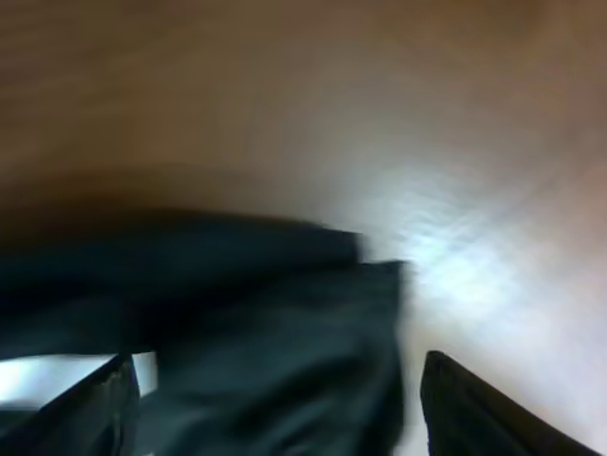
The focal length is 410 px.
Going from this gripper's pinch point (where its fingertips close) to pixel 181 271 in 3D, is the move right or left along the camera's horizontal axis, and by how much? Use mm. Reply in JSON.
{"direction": "left", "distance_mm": 47}

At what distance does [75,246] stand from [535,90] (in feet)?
0.865

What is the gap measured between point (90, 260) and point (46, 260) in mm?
16

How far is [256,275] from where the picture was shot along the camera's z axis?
0.188m

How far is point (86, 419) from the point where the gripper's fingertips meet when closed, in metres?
0.041

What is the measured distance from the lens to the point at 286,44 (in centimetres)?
18.2

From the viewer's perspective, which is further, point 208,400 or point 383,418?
point 383,418

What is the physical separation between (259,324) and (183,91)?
0.107 m

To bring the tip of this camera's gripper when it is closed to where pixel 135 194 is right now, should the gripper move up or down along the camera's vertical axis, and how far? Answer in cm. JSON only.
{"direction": "up", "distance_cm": 4.8}

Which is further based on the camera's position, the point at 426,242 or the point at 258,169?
the point at 426,242

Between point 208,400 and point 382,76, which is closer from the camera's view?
point 208,400

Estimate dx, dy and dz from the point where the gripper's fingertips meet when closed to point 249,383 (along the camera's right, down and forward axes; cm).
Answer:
(-2.0, 3.9, 9.6)

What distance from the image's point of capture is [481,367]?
0.273 meters

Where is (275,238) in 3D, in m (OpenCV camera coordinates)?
(-0.014, 0.005, 0.193)

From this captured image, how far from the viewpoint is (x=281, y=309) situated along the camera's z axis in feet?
0.631

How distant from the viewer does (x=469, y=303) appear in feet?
0.847

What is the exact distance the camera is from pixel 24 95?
143 mm

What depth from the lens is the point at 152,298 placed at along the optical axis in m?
0.170

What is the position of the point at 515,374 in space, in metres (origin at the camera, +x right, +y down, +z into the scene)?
(0.146, 0.101, 0.289)

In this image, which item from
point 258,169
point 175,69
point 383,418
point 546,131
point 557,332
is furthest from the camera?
point 557,332

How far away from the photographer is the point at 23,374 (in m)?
0.151

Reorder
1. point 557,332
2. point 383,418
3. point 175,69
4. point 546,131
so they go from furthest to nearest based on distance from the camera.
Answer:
point 557,332 > point 546,131 > point 383,418 > point 175,69

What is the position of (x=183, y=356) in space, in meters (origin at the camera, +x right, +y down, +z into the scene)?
(-0.052, 0.056, 0.175)

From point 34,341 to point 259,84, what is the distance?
138 millimetres

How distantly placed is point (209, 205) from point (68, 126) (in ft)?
0.204

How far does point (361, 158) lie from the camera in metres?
0.208

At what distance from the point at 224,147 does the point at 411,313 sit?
0.466ft
